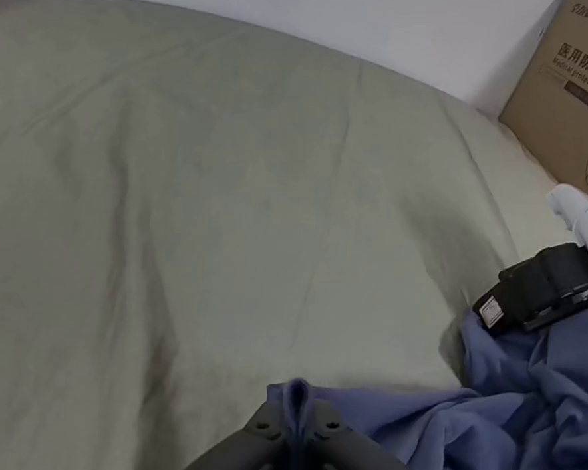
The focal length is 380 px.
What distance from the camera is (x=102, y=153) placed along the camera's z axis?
10.83 inches

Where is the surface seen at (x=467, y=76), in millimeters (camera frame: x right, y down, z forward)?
(496, -458, 949)

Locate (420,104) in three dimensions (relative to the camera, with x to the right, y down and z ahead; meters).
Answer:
(0.258, -0.271, 0.721)

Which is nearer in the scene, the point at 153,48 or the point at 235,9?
the point at 153,48

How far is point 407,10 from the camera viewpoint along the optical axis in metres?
0.835

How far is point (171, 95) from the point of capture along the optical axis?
388 millimetres

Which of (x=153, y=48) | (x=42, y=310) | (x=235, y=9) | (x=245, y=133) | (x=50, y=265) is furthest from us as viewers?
(x=235, y=9)

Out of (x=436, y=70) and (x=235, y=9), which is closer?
(x=235, y=9)

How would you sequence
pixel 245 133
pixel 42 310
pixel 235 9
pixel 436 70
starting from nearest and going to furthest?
1. pixel 42 310
2. pixel 245 133
3. pixel 235 9
4. pixel 436 70

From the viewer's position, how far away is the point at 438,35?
2.873 feet

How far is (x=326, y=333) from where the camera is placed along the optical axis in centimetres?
21.5

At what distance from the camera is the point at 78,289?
0.597 feet

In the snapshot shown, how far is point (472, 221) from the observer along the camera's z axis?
390 millimetres

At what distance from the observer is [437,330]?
24.4 cm

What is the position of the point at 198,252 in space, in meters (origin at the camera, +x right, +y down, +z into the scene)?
(-0.060, 0.011, 0.231)

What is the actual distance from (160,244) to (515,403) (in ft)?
0.774

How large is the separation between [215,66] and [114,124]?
0.240 m

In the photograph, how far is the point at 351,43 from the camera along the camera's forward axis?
2.936 ft

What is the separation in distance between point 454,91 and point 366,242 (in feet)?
2.960

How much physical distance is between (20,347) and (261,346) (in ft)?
0.410

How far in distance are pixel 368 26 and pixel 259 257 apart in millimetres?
855

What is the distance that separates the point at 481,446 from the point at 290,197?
0.227m

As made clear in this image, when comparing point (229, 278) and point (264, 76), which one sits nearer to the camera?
point (229, 278)
